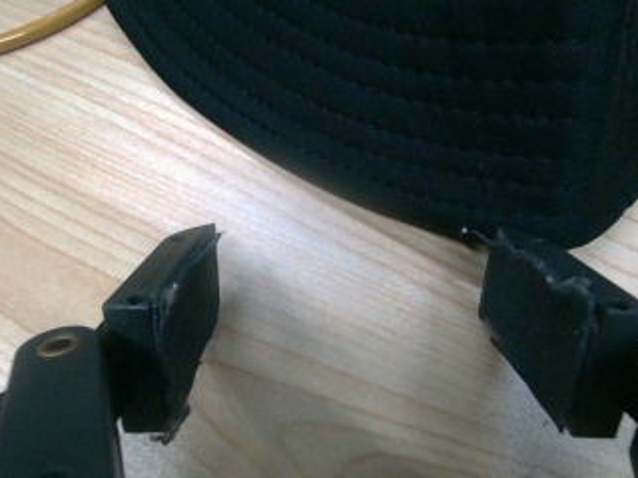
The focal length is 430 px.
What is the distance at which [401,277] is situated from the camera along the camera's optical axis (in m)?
0.113

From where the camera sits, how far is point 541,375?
2.97 inches

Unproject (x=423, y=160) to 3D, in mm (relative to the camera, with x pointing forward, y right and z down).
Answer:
(117, 28, -21)

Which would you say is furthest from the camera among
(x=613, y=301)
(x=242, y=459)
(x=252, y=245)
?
(x=252, y=245)

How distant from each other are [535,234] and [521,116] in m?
0.029

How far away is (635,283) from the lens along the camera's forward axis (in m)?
0.114

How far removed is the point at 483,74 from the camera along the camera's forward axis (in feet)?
0.340

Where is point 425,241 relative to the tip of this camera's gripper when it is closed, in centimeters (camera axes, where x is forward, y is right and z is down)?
(0.5, 2.3, -0.6)

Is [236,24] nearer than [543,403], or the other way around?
[543,403]

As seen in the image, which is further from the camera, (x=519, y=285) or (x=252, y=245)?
(x=252, y=245)

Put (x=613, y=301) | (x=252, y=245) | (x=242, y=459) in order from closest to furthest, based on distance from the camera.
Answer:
(x=613, y=301) < (x=242, y=459) < (x=252, y=245)

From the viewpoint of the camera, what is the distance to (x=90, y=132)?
13.4 centimetres

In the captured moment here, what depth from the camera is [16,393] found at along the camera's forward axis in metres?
0.052

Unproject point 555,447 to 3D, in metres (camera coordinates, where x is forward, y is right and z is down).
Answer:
(0.095, 0.051, 0.045)

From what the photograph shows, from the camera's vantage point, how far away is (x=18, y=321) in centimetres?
10.5

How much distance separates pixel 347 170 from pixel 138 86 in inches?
3.07

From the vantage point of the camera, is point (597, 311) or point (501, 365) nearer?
point (597, 311)

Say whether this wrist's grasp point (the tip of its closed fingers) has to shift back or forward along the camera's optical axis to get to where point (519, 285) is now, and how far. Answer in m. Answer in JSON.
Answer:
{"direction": "back", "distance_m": 0.032}

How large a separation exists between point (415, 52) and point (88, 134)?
10.0cm

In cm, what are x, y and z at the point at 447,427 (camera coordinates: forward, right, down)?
(9.6, 2.8, 4.2)

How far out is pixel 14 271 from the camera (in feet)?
0.365

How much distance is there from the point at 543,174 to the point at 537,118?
0.046 ft

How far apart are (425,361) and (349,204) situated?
4.7cm

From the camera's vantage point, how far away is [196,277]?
0.258ft

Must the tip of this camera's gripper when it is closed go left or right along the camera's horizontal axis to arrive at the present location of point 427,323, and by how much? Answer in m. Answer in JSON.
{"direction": "right", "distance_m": 0.021}

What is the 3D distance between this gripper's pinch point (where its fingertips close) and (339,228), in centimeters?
1.2

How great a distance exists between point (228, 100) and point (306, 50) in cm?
2.9
